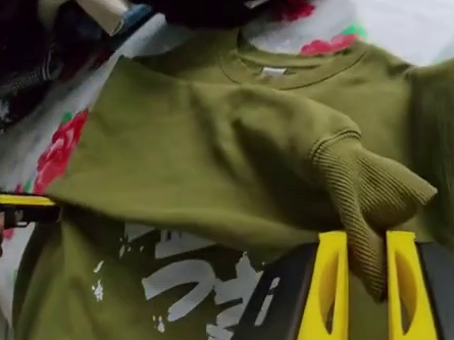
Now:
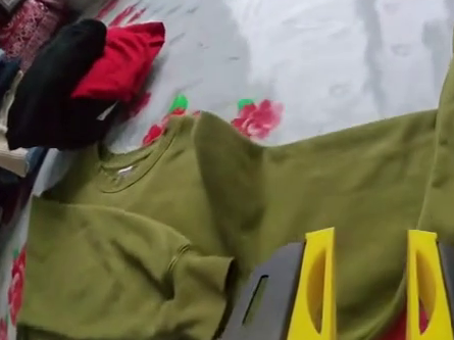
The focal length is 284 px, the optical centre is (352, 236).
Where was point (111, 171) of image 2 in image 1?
[253, 64]
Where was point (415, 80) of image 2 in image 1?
out of view
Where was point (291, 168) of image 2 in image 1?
out of view
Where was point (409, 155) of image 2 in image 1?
out of view
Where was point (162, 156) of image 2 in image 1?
[337, 76]
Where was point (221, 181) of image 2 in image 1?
out of view
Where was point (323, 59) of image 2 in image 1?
out of view
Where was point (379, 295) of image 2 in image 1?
out of view
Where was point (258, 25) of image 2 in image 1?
out of view
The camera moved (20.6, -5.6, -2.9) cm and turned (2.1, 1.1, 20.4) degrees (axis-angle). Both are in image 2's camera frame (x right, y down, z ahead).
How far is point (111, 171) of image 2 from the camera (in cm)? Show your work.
In image 1: (253, 64)
Lens distortion: too large to triangulate
Depth by eye ~ 41.2 cm
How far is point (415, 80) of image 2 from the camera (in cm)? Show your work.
In image 1: out of view, so can't triangulate
Depth by eye ~ 37.9 cm
